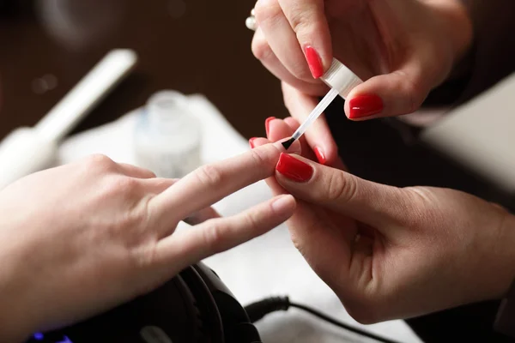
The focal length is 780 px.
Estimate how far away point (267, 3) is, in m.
0.429
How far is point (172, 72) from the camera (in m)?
0.617
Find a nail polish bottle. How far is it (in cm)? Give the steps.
Pixel: (167, 136)
Opposite edges: (164, 91), (171, 177)
Size in pixels = √((171 - 164)² + (177 - 91)²) = 86 px
Actual size ≈ 5.9 cm
Distance from the camera = focal length × actual size / size in pixels = 780 × 5.9 / 86 = 53.5 cm
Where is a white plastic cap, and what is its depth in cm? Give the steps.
Pixel: (341, 78)
Opposite edges: (328, 69), (353, 87)
Size in pixels = √((353 - 328)² + (87 - 69)²) = 31 px
Actual size ≈ 1.6 cm
Distance from the camera = focal length × actual size / size in pixels = 780 × 1.6 / 31 = 40.3 cm
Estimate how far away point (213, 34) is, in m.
0.652
